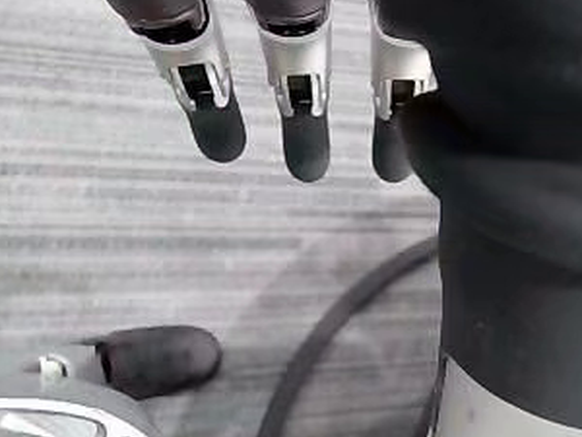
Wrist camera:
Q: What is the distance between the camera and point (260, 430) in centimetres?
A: Approx. 59.1 cm.
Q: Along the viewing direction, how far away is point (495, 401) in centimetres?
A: Approx. 7.6 cm.
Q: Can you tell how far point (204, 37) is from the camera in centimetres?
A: Approx. 15.1 cm.
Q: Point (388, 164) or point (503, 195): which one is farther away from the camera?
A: Point (388, 164).
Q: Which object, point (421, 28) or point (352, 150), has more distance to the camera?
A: Point (352, 150).
